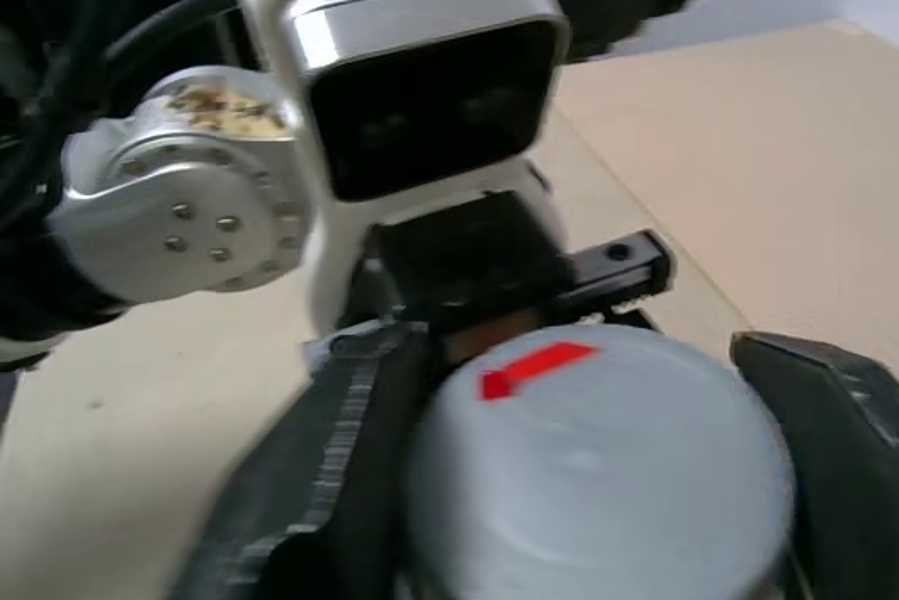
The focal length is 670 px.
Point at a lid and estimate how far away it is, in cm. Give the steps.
Position in the image: (595, 473)
Edge pixels: (415, 440), (789, 542)
Size in pixels = sqrt((789 - 415)**2 + (542 - 440)**2) = 388 px
Physical size ~ 4.5 cm
Distance from the camera = focal length * physical size / size in pixels = 670 * 4.5 / 388 = 7.8 cm
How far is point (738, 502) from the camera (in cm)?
7.4
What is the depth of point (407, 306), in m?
0.124
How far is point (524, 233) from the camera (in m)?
0.140
